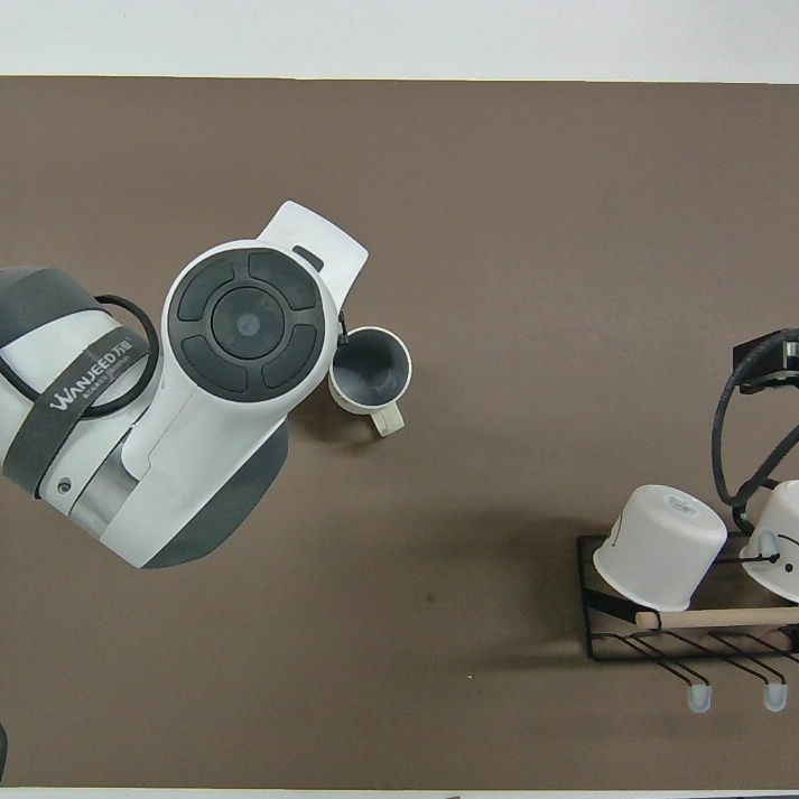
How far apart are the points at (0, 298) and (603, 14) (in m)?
0.86
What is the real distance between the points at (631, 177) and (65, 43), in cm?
68.0
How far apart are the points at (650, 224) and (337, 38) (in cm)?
42.4
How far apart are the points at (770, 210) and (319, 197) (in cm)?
51.8
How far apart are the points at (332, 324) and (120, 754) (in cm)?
64.9
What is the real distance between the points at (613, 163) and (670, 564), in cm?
46.4
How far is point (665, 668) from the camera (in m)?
0.81
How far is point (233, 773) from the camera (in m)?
0.81
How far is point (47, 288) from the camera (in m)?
0.38
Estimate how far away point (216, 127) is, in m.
0.89
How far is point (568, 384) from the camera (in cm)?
85.7
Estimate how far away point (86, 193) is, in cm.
88.3
